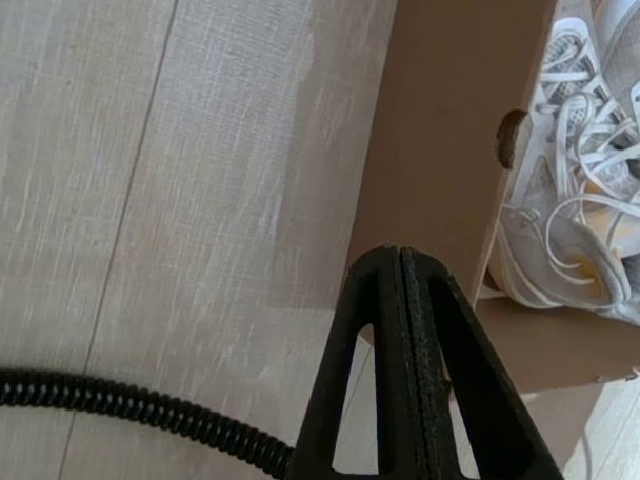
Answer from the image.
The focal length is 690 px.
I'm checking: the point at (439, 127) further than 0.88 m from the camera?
No
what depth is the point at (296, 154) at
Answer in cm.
About 41.4 cm
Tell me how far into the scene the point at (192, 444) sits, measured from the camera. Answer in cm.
About 45.5 cm
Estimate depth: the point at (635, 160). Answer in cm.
About 41.0 cm
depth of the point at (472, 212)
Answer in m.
About 0.341 m
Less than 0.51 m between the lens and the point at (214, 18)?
Yes
